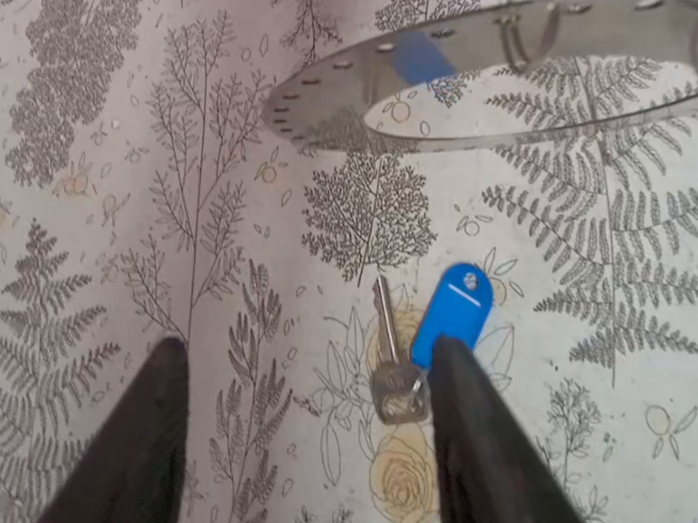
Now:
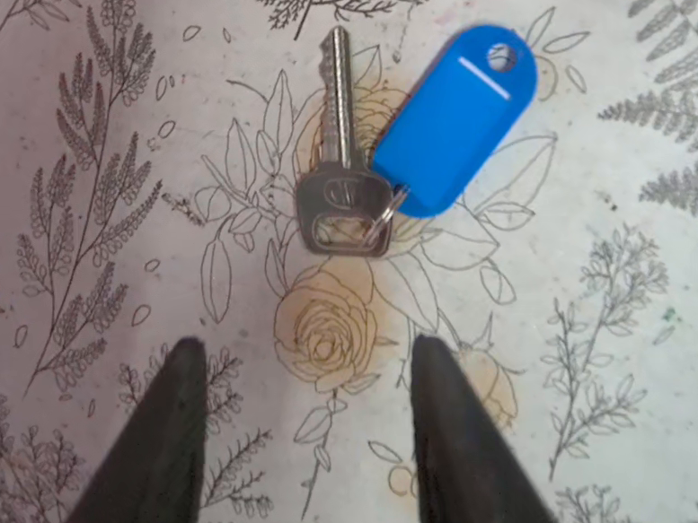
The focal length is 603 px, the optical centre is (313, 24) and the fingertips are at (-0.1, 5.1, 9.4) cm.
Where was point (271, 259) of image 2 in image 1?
[362, 434]
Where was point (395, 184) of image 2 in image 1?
[425, 368]
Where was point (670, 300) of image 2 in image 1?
[605, 427]
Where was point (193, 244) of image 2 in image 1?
[314, 430]
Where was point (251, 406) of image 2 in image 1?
out of view
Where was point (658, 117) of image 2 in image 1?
[567, 306]
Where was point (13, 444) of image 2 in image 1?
out of view
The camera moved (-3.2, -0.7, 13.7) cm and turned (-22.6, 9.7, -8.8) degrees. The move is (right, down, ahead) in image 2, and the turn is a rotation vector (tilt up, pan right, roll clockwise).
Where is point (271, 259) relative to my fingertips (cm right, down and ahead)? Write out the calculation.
Match in image 1: (362, 434)
Lens distortion: small, but non-square pixels can throw off triangulation
Depth ≈ 15.5 cm
Right of the camera ≈ -1.1 cm
Down from the camera ≈ 5.6 cm
Offset = (right, down, depth) − fingertips = (-1.1, 5.6, 15.5) − (-0.1, 5.1, 9.4) = (-1.0, 0.5, 6.1) cm
Would closing now pinch that exact spot? no
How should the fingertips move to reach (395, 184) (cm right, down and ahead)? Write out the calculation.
Match in image 1: (425, 368)
Lens distortion: small
Without the rotation = (425, 368) rotated by (22.6, -9.7, 8.8) degrees = (284, 101)
Shift in x = 284 − 395 = -111 px
Pixels from centre = 284 − 313 = -29 px
Depth = (focal length × move right − pixels from centre × move ahead) ÷ shift = (603 × (-3.2) − (-29) × 13.7) ÷ (-111) = (-1929.6 − (-397.3)) ÷ (-111) = -1532.3 ÷ (-111) = 13.8 cm
Right of the camera ≈ 1.9 cm
Down from the camera ≈ 3.4 cm
Offset = (right, down, depth) − fingertips = (1.9, 3.4, 13.8) − (-0.1, 5.1, 9.4) = (2.0, -1.7, 4.4) cm
Would closing now pinch that exact spot? no
